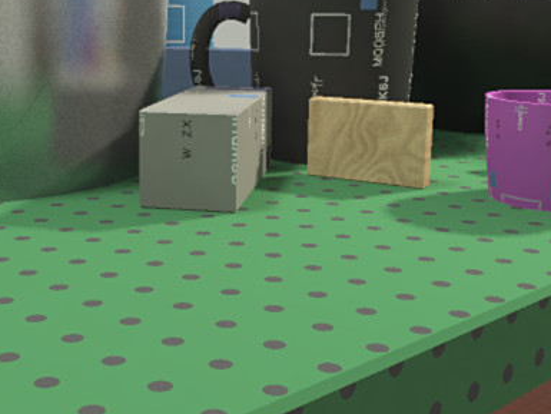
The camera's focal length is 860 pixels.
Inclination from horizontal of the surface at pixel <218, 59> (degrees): 90 degrees
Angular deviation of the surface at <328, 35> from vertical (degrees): 2 degrees
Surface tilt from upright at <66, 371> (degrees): 90 degrees
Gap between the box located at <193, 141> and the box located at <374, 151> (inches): 0.7 inches
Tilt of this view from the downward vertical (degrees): 76 degrees
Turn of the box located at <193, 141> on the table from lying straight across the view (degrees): 82 degrees
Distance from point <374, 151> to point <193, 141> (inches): 3.7 inches
